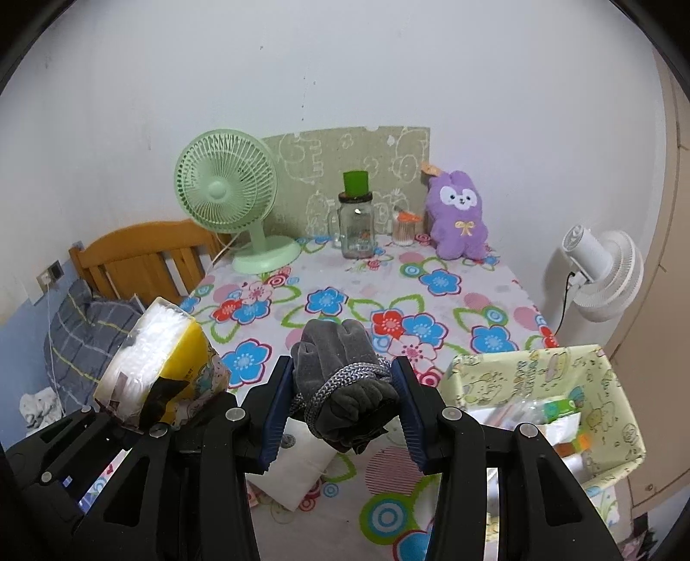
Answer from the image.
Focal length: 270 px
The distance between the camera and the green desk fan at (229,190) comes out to 0.417 m.
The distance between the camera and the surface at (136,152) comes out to 0.552 m.
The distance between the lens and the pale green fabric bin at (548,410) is 0.207 m.
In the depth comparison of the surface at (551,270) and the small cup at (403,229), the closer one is the small cup at (403,229).
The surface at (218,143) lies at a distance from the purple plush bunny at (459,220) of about 0.500 m.
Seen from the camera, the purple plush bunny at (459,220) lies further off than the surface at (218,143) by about 0.143 m.
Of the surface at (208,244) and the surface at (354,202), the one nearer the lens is the surface at (354,202).
